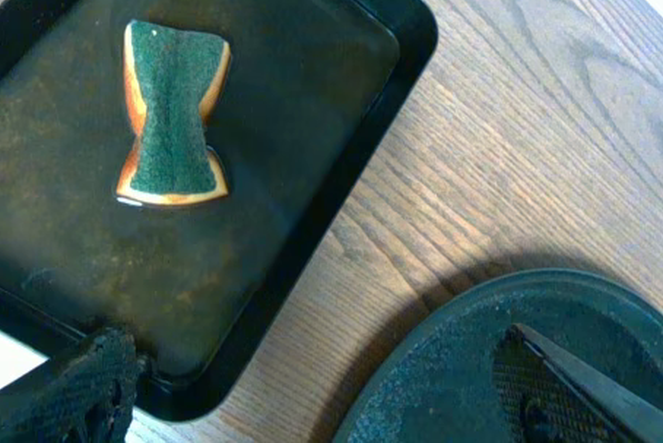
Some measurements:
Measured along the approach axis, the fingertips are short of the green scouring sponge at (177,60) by 17 centimeters.
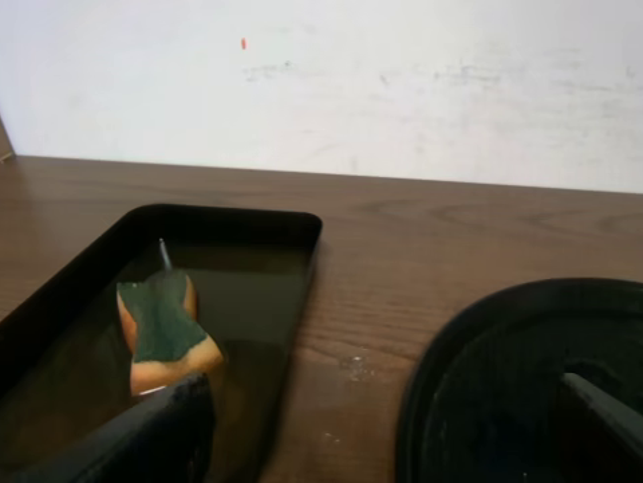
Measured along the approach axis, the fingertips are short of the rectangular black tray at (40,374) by 15 centimeters.
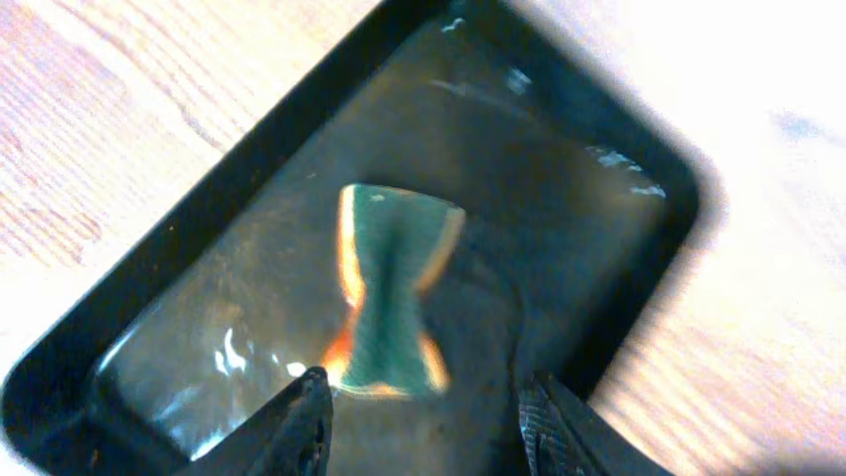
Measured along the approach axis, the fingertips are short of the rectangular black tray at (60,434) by 4 centimeters.
